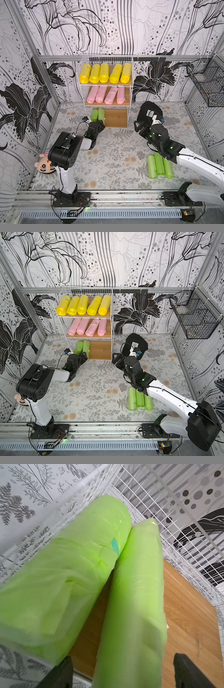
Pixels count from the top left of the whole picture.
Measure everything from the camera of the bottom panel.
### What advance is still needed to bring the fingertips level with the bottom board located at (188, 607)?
I'd say 5.4 inches.

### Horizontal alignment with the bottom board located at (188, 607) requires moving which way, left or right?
Right!

